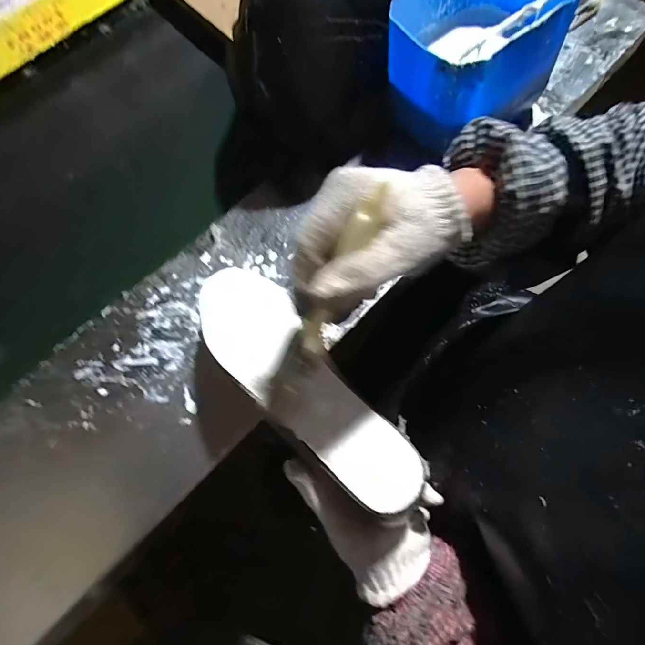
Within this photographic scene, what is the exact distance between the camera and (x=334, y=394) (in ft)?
0.908

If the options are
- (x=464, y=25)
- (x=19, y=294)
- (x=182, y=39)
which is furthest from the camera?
(x=19, y=294)

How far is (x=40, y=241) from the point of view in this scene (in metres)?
0.685

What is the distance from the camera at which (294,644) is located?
31.75 inches

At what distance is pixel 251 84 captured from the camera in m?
0.388

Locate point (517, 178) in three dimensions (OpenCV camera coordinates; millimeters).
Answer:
(122, -89, 207)

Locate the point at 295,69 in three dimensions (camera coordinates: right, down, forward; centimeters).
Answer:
(-2.5, -27.2, 38.6)

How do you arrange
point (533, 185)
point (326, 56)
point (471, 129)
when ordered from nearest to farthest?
1. point (533, 185)
2. point (471, 129)
3. point (326, 56)

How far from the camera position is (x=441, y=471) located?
0.343 meters

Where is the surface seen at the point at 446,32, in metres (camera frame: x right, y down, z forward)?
(0.158, -0.362, 0.425)

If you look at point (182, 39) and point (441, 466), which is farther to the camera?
point (182, 39)

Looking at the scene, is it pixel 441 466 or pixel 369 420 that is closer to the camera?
pixel 369 420

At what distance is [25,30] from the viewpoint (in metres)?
0.626

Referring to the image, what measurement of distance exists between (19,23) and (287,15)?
56.3cm

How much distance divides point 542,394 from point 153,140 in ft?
2.214

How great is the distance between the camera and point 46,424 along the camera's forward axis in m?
0.394

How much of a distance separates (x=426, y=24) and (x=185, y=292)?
0.427 metres

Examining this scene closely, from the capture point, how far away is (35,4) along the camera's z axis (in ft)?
2.133

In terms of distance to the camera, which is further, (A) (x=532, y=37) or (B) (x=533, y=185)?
(A) (x=532, y=37)

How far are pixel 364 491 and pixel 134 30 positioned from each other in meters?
0.783

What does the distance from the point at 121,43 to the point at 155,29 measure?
62 mm

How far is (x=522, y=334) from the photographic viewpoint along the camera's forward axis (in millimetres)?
276

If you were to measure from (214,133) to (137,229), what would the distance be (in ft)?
0.799
